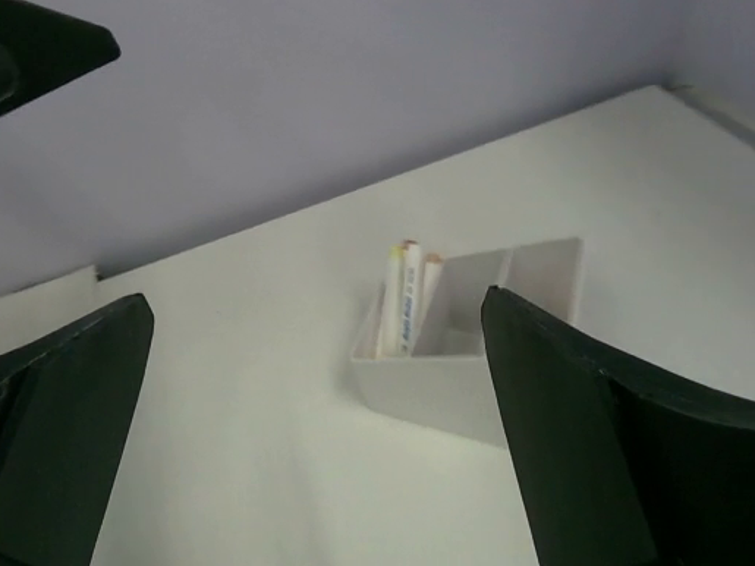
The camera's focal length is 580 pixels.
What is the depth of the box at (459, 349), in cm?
42.9
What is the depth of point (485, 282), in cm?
43.5
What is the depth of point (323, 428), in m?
0.453
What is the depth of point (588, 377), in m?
0.088
